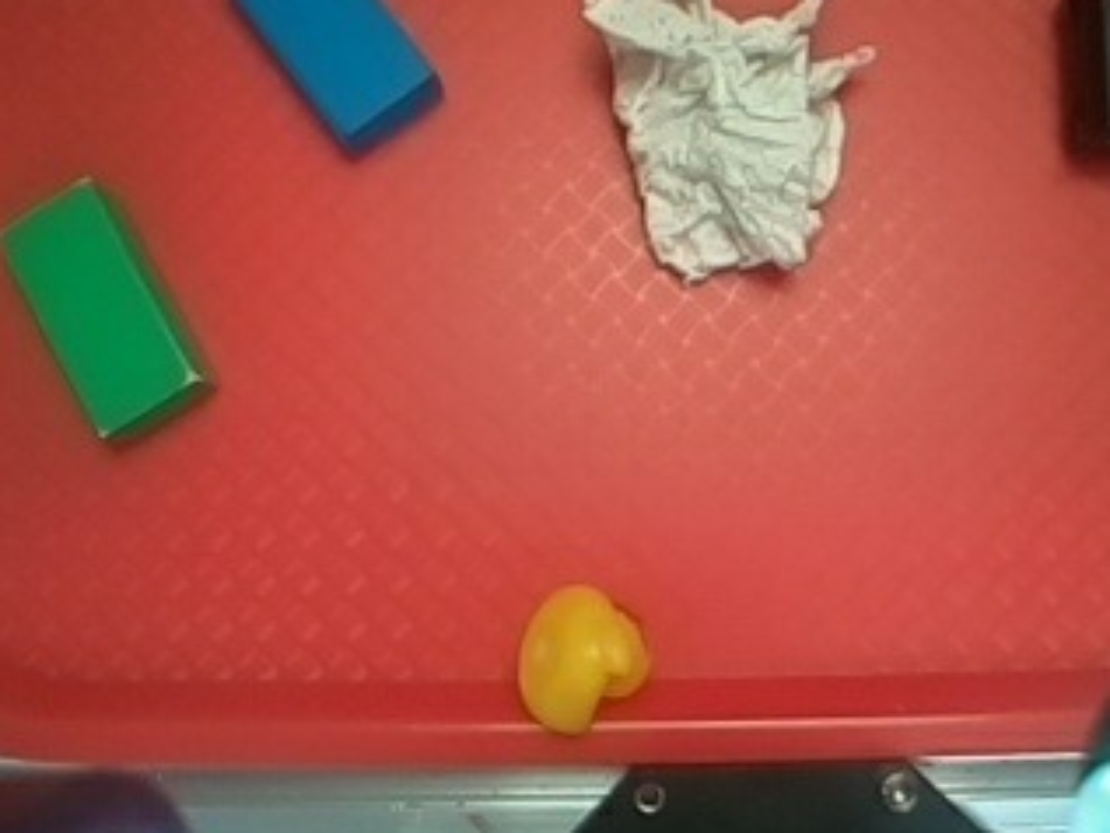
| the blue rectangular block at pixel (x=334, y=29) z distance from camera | 28.1 centimetres. |
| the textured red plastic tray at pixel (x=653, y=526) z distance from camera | 28.6 centimetres. |
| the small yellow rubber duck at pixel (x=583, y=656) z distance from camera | 26.1 centimetres. |
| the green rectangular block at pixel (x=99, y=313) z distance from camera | 28.0 centimetres. |
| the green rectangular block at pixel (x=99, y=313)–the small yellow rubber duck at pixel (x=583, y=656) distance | 14.6 centimetres. |
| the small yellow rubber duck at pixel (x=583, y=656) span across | 3.3 centimetres. |
